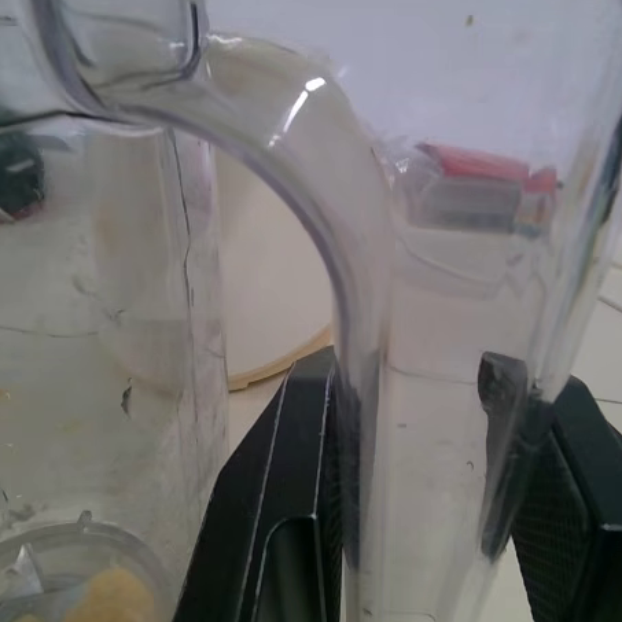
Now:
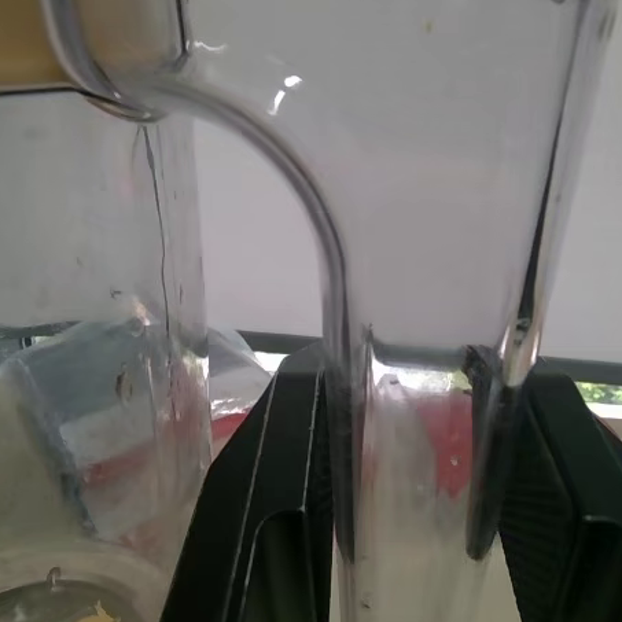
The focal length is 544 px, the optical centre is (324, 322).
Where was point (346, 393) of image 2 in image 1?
moved
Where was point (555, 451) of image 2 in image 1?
on the gripper
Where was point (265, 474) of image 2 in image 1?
on the gripper
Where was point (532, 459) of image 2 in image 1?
on the gripper
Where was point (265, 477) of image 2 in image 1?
on the gripper
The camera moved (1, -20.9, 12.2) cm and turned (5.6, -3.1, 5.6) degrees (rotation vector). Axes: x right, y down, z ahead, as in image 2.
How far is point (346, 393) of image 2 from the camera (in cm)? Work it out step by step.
In image 1: it moved, so can't triangulate
Depth by eye ≈ 7.3 cm
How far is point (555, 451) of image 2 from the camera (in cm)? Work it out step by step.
In image 1: it moves with the camera, so can't triangulate
Depth by eye ≈ 6.6 cm
